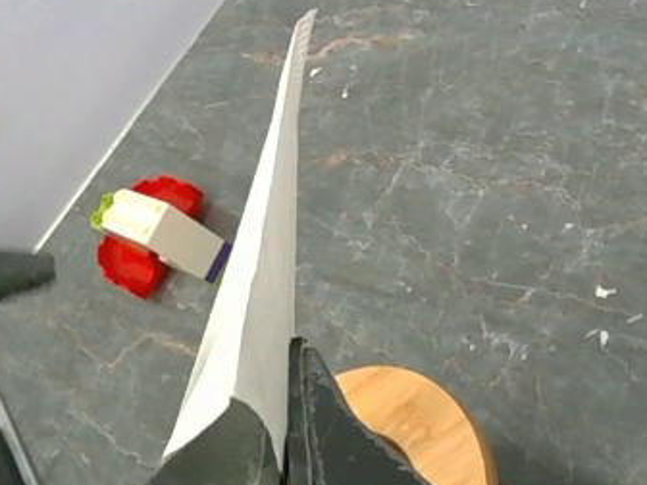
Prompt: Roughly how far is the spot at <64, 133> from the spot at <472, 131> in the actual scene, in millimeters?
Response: 480 millimeters

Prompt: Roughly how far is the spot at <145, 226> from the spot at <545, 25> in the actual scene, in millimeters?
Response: 292 millimeters

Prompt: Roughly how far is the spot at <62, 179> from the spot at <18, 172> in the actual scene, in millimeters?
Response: 47 millimeters

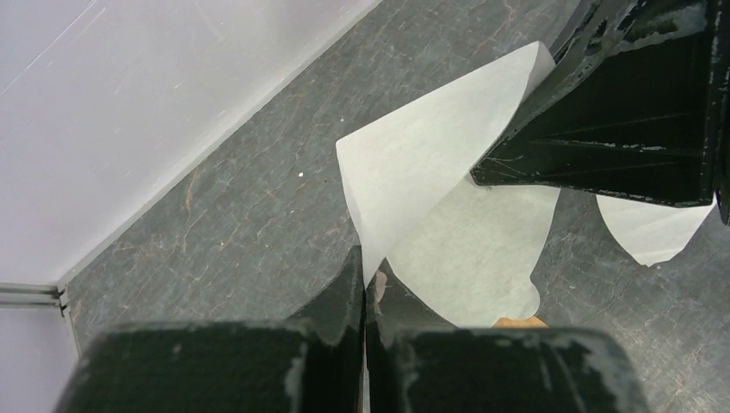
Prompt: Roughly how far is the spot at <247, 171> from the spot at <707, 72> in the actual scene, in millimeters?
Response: 553 millimeters

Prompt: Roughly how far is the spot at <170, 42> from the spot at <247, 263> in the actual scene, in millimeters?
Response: 310 millimeters

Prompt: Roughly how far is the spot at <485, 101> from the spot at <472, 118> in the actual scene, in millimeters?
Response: 8 millimeters

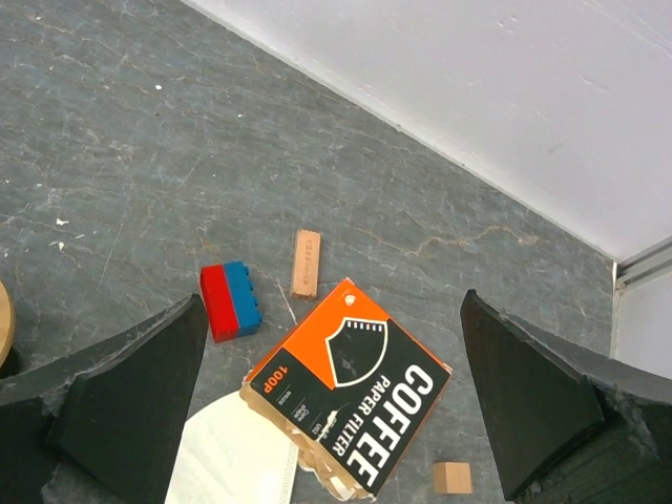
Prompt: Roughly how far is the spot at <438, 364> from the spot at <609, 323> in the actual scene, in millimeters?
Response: 306 millimeters

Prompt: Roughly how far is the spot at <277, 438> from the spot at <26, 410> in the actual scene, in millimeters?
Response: 343 millimeters

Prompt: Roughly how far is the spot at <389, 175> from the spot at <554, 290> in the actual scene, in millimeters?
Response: 256 millimeters

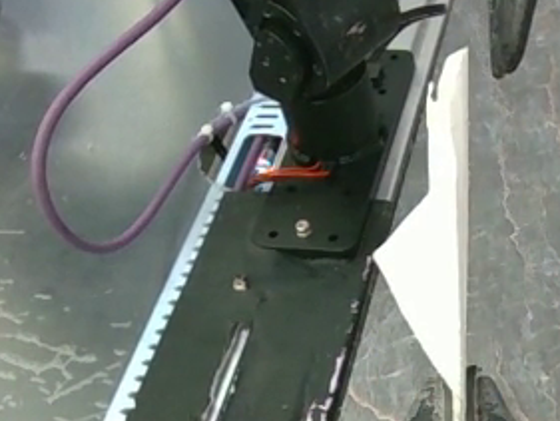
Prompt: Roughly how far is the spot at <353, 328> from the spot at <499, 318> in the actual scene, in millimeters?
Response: 86 millimeters

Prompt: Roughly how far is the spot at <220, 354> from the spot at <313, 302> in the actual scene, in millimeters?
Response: 63 millimeters

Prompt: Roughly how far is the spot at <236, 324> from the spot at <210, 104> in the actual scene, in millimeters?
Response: 215 millimeters

